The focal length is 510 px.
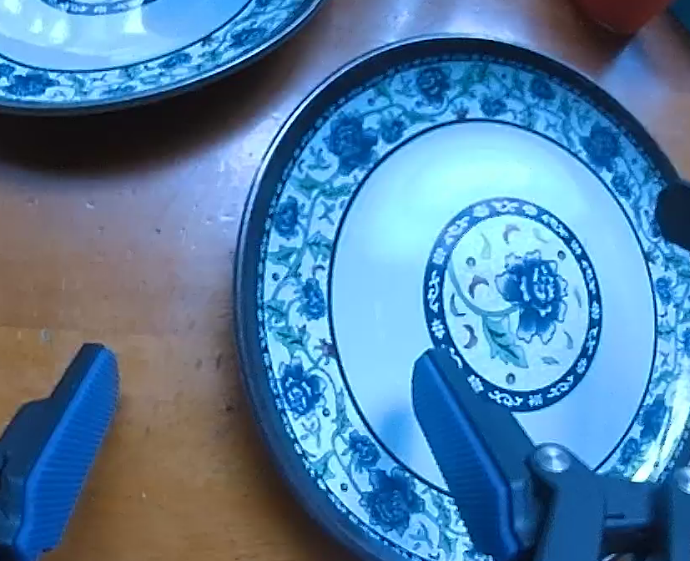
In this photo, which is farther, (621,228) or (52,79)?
(621,228)

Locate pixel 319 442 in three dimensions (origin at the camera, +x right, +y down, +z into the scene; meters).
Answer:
(-0.005, 0.042, 0.128)

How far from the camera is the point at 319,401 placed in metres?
0.134

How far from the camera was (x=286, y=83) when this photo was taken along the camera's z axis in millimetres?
167

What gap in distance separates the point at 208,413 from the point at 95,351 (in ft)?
0.124

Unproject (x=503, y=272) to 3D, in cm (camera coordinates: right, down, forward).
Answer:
(5.2, -0.2, 16.2)

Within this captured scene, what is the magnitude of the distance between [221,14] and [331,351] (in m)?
0.122

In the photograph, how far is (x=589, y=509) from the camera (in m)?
0.071

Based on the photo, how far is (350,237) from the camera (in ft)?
0.495

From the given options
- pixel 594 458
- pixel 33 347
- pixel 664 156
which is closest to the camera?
pixel 33 347

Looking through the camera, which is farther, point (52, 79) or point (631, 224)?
point (631, 224)

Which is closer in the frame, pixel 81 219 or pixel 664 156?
pixel 81 219

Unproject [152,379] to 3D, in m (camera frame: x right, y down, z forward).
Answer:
(-0.052, 0.028, 0.133)

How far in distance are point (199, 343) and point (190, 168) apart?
0.180ft

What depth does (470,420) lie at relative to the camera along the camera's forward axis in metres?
0.096

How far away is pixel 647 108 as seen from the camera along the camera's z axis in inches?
8.38

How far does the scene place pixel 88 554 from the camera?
0.378 ft

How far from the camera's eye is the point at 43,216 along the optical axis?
0.449ft

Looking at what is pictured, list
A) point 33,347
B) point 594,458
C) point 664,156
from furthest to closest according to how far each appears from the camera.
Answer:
point 664,156
point 594,458
point 33,347

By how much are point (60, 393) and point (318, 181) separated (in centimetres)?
9.2

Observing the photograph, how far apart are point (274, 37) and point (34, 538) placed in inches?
5.82

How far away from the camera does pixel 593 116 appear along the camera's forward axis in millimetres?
178

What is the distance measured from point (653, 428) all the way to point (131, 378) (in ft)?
0.570
